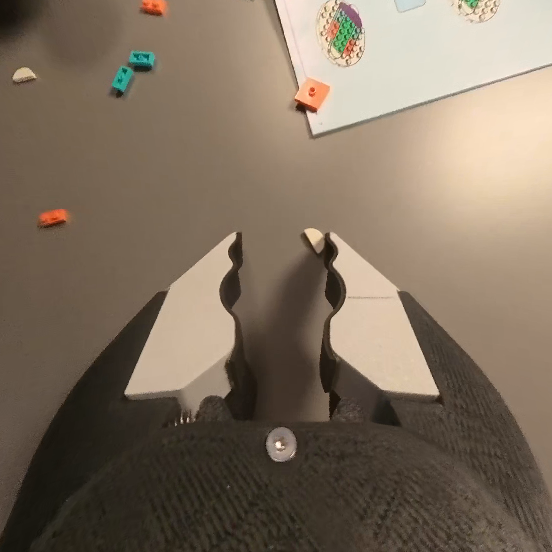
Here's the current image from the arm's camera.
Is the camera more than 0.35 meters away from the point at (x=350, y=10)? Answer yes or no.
No
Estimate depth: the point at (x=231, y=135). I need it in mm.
Roughly 167 millimeters
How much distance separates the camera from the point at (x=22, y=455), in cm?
Roughly 17.6 centimeters
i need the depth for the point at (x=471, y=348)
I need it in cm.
Roughly 13.9 centimeters
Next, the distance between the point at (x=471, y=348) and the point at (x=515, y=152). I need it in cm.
Roughly 11.0 centimeters
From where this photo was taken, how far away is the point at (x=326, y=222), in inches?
Roughly 6.1 inches
